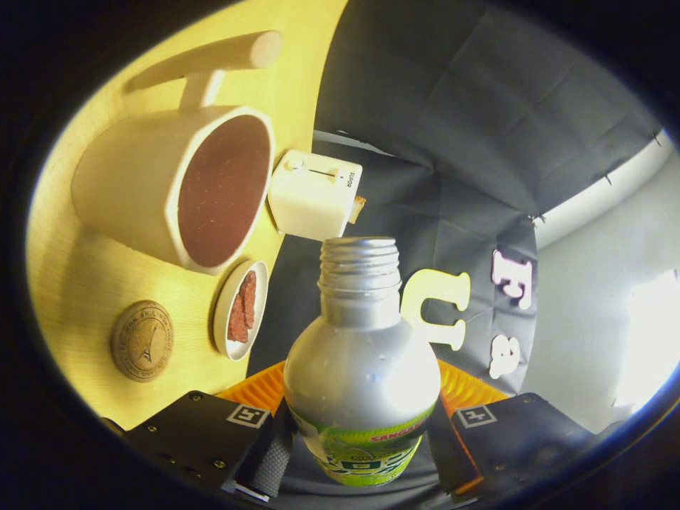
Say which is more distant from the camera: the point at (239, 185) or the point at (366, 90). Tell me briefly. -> the point at (366, 90)
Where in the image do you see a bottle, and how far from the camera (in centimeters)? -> (361, 368), 6.7 centimetres
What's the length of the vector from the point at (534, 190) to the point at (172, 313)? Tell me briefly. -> 147.5 centimetres or so.
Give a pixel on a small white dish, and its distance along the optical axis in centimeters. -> (241, 309), 32.9 centimetres
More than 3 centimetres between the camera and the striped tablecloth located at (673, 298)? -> The camera can't see the striped tablecloth from here.
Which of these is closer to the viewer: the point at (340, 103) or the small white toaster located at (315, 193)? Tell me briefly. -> The small white toaster located at (315, 193) is closest.
